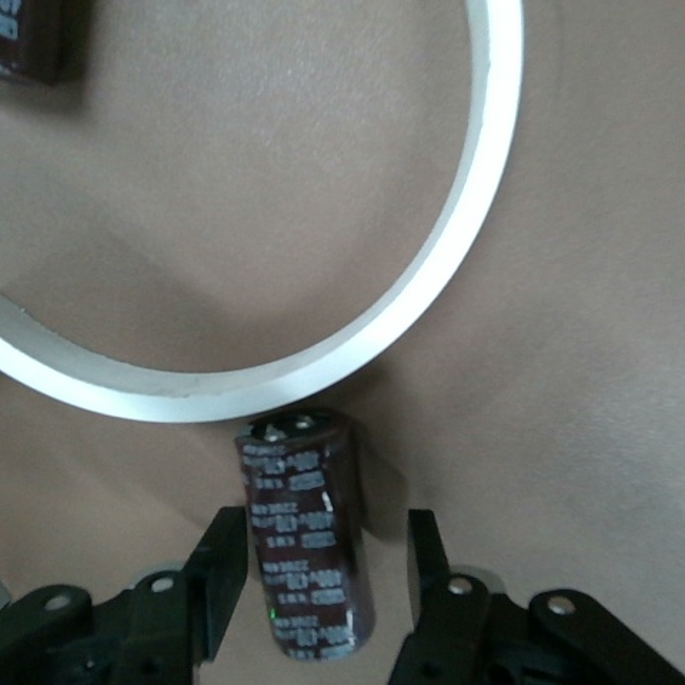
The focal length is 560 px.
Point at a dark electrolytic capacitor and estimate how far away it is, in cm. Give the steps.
Pixel: (306, 550)
Endpoints: (291, 409), (330, 659)
Span in the image = √((330 − 291)² + (659 − 409)²) = 253 px
Actual span ≈ 6.6 cm
Distance from the camera = focal length × actual span ÷ span in the image = 560 × 6.6 ÷ 253 = 14.6 cm
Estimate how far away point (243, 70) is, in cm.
14.1
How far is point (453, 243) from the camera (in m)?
0.137
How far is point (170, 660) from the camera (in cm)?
8.6
